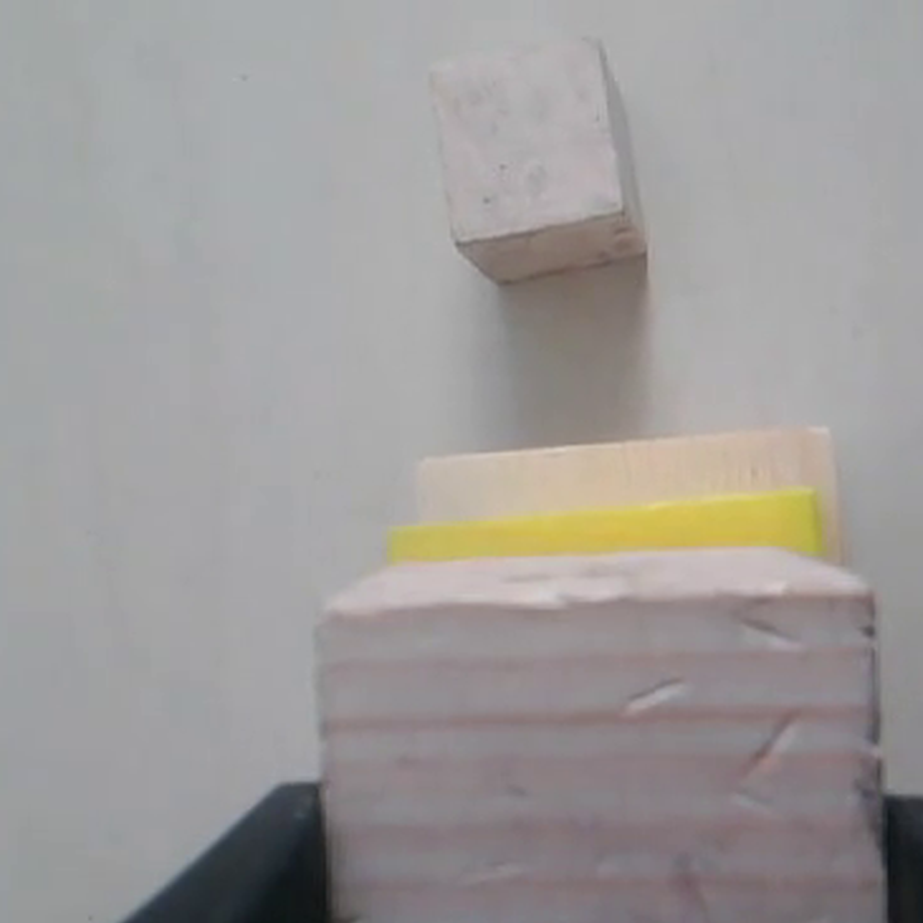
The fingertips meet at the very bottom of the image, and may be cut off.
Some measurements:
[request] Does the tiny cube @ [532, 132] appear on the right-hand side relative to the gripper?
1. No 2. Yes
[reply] 1
